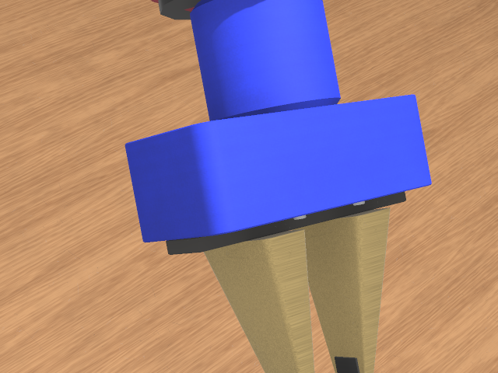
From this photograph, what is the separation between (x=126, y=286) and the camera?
4.921 ft

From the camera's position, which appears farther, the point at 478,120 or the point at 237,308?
the point at 478,120

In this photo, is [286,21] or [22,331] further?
[22,331]

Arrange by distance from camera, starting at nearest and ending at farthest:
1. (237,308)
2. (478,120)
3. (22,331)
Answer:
1. (237,308)
2. (22,331)
3. (478,120)

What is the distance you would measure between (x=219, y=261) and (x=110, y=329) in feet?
3.685

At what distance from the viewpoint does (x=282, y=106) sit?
343 mm

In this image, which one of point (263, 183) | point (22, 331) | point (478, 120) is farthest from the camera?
point (478, 120)

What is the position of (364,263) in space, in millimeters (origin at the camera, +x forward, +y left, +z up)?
(368, -49, -32)

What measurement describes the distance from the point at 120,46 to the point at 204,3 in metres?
1.553

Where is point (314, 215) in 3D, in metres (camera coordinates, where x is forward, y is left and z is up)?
(0.364, -0.027, -0.012)

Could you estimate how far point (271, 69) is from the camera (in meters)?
0.342

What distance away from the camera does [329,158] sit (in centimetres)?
34.7

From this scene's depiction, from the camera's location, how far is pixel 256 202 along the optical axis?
321 millimetres

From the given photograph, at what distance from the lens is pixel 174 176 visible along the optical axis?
1.073 ft

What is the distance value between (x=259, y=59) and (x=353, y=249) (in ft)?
0.293

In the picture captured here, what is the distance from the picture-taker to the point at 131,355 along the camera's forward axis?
1.421 meters

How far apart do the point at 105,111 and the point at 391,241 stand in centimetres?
61.8

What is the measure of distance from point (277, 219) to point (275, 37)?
0.072 metres

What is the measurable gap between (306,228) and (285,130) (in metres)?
0.068

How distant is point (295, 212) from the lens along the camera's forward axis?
0.333 meters

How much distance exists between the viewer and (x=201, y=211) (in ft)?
1.042

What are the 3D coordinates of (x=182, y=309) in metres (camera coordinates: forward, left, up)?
(1.495, 0.113, -0.210)

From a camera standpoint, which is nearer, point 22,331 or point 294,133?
point 294,133
